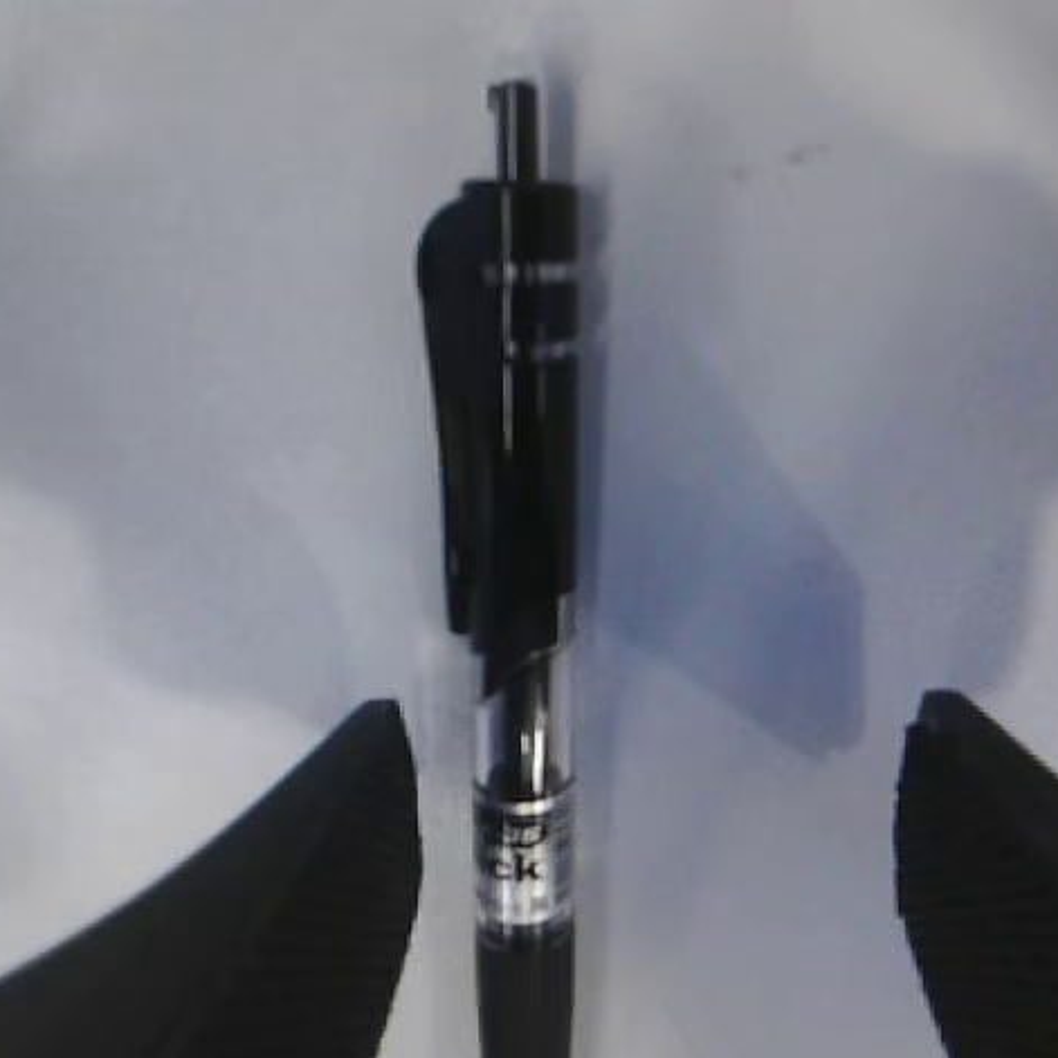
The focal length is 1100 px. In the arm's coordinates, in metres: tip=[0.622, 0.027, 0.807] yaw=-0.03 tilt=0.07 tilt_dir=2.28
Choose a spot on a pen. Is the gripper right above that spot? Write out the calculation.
Pen: at (517, 585)
Spot straight below the gripper: (651, 687)
Offset right in the picture ~ -0.014 m
Offset up in the picture ~ 0.017 m
Picture right, in the arm's axes = (cos(yaw), sin(yaw)) = (cos(-0.03), sin(-0.03)) = (1.000, -0.030)
Picture up, in the arm's axes = (-sin(yaw), cos(yaw)) = (0.030, 1.000)
Move = offset right * picture right + offset up * picture up = -0.014 * (1.000, -0.030) + 0.017 * (0.030, 1.000) = (-0.013, 0.017) m
Target = tip + move = (0.622, 0.027) + (-0.013, 0.017) = (0.609, 0.044) m
Length of the move = sqrt((-0.013)**2 + 0.017**2) = 0.021 m
Lined up (within 0.02 m)? 0.021 >= 0.02, so no
